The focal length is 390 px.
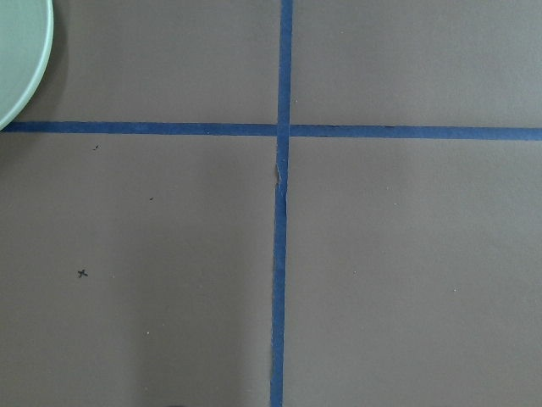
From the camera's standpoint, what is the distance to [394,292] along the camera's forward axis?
32.5 centimetres

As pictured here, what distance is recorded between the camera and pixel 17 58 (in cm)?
33.0

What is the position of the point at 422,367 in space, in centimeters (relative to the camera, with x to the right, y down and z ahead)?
(12.4, 13.6, 32.2)

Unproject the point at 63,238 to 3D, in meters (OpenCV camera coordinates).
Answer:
(-0.178, 0.031, 0.335)

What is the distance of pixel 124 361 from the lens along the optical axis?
330mm

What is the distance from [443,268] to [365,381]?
0.113 metres

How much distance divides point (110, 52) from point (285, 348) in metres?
0.295

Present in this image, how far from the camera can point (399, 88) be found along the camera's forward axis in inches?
13.04

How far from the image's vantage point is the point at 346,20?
0.334m

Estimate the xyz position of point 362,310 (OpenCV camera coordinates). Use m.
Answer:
(0.075, 0.090, 0.325)

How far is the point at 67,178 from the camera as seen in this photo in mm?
336

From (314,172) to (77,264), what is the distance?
21.7 centimetres

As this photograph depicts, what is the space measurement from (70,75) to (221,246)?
199 mm

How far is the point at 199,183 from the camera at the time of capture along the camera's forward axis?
0.333m

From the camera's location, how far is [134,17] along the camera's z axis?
0.340m

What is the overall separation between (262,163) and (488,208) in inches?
7.54

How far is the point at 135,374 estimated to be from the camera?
1.080 feet

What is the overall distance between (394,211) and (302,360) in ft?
0.478
